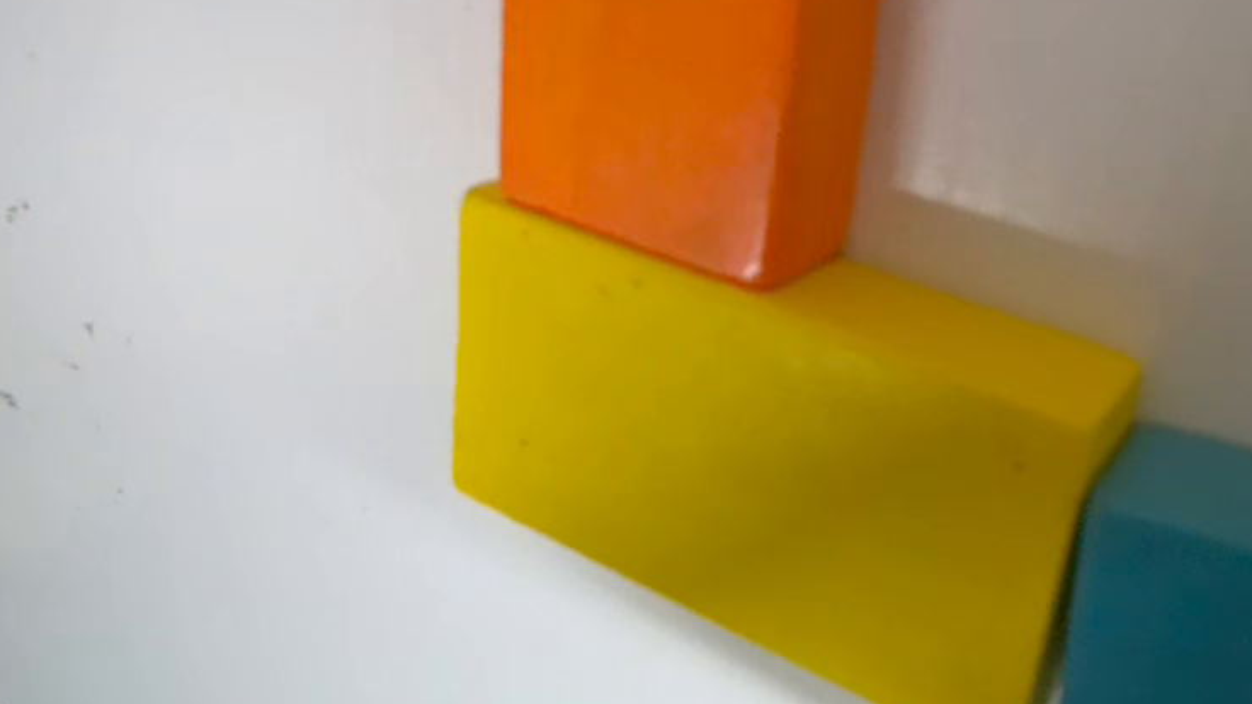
Determine whether the wide yellow block is narrower than 1 centimetre.

no

distance from camera to the wide yellow block?

9.2 centimetres

